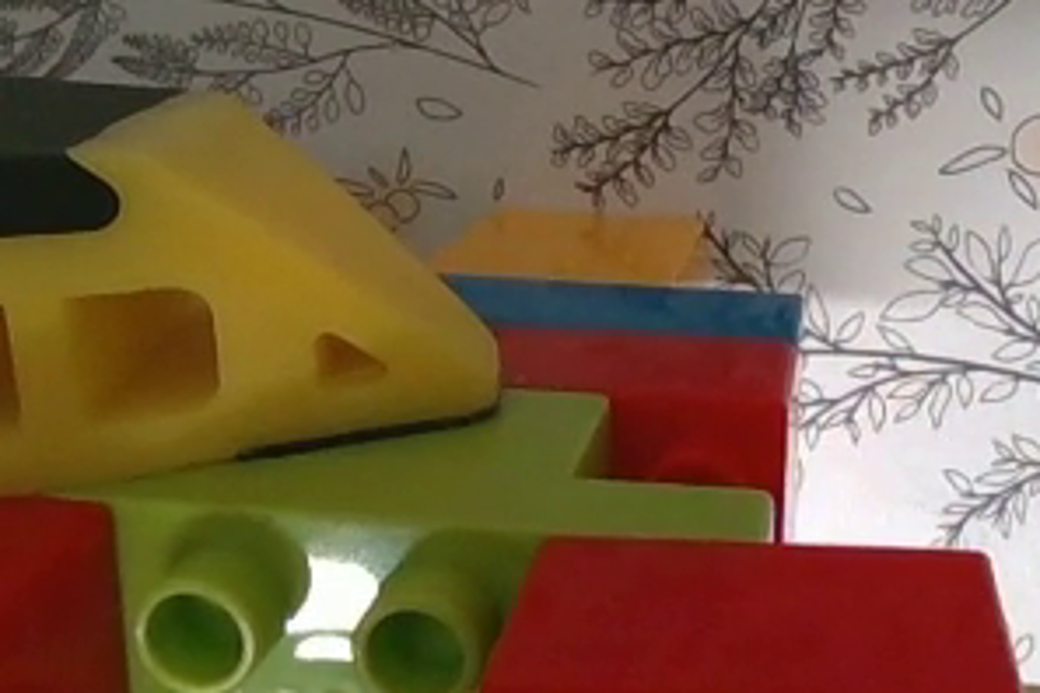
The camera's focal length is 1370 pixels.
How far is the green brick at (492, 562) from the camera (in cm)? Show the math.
Real span ~ 4.7 cm
Opposite edges: (127, 648), (768, 498)
Apparent span = sqrt((768 - 127)**2 + (648 - 498)**2) = 658 px
Depth = focal length * real span / apparent span = 1370 * 4.7 / 658 = 9.8 cm
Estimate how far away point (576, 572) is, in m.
0.09
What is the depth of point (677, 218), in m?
0.20
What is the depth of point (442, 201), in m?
0.20
